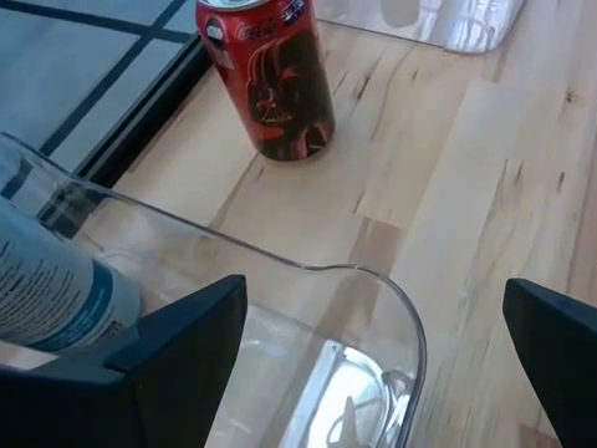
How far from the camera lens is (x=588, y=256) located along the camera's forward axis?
0.222 m

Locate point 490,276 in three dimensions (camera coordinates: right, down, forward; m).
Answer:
(0.115, 0.032, 0.230)

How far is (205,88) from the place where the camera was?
1.204 feet

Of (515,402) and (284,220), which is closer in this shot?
(515,402)

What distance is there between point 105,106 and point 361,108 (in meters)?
1.679

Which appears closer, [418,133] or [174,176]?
[418,133]

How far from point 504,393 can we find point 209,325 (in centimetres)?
18.3

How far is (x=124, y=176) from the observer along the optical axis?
1.096ft

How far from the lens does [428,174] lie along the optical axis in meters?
0.274

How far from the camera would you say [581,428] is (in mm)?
73

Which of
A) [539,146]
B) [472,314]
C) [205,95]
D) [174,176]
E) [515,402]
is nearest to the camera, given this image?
[515,402]

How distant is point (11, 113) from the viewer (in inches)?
72.05

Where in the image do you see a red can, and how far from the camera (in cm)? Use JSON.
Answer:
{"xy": [269, 75], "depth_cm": 23.2}

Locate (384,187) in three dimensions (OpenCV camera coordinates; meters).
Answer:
(0.061, -0.026, 0.277)

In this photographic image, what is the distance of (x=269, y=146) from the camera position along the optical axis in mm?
286

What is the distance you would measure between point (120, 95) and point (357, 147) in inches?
67.10

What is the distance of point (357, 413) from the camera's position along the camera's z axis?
0.693 ft

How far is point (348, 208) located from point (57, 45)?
2248 millimetres
